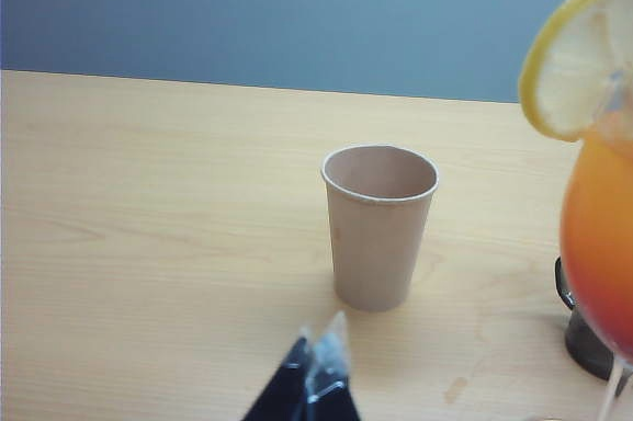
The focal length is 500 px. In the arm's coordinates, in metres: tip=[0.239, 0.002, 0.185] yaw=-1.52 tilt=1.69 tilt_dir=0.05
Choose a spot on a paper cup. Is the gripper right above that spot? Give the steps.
Paper cup: at (381, 185)
Where the gripper would land: below the image
Error right in the image ~ 0.023 m
Error up in the image ~ 0.244 m
Image right, in the arm's axes = (cos(yaw), sin(yaw)) = (cos(-1.52), sin(-1.52)) = (0.051, -0.999)
Image up, in the arm's axes = (-sin(yaw), cos(yaw)) = (0.999, 0.051)
Move = error right * image right + error up * image up = 0.023 * (0.051, -0.999) + 0.244 * (0.999, 0.051) = (0.245, -0.011) m
Target = tip + move = (0.239, 0.002) + (0.245, -0.011) = (0.484, -0.009) m
Length of the move = sqrt(0.245**2 + (-0.011)**2) = 0.245 m
Lined up (within 0.02 m)? 0.245 >= 0.02, so no
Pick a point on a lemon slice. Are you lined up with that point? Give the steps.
Lemon slice: at (618, 48)
Where the gripper would land: below the image
Error right in the image ~ 0.086 m
Error up in the image ~ 0.079 m
Image right, in the arm's axes = (cos(yaw), sin(yaw)) = (cos(-1.52), sin(-1.52)) = (0.051, -0.999)
Image up, in the arm's axes = (-sin(yaw), cos(yaw)) = (0.999, 0.051)
Move = error right * image right + error up * image up = 0.086 * (0.051, -0.999) + 0.079 * (0.999, 0.051) = (0.083, -0.082) m
Target = tip + move = (0.239, 0.002) + (0.083, -0.082) = (0.322, -0.080) m
Length of the move = sqrt(0.083**2 + (-0.082)**2) = 0.117 m
Lined up (within 0.02 m)? 0.117 >= 0.02, so no
